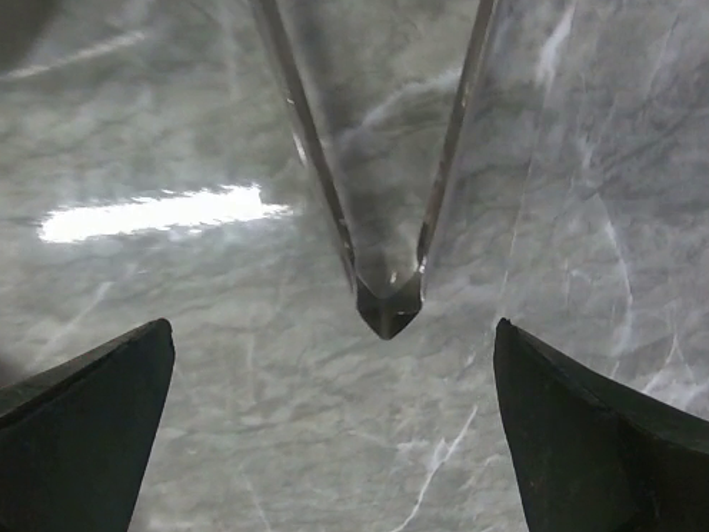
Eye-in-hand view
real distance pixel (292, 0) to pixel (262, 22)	1.1 cm
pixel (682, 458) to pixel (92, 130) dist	18.6 cm
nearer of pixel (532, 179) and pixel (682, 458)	pixel (682, 458)
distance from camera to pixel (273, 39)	16.7 cm
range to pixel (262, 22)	16.5 cm
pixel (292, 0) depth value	16.1 cm
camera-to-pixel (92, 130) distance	18.5 cm
